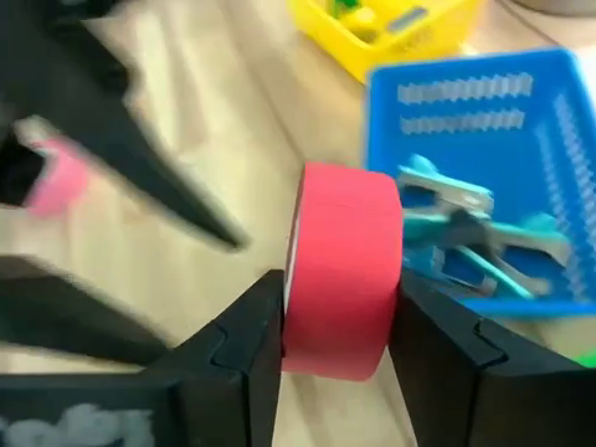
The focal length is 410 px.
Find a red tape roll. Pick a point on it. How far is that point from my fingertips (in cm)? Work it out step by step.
Where the fingertips would meet: pixel (342, 290), depth: about 10.9 cm
Red tape roll: pixel (340, 268), depth: about 9.0 cm
Ahead = object depth - fingertip depth = 9.0 - 10.9 = -1.9 cm
Right of the fingertips: about -0.2 cm
Down from the fingertips: about -0.8 cm
Straight-line distance = sqrt(ahead^2 + right^2 + down^2) = sqrt((-1.9)^2 + (-0.2)^2 + (-0.8)^2) = 2.1 cm
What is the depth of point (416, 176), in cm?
23.7
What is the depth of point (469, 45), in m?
0.32
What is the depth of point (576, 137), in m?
0.21
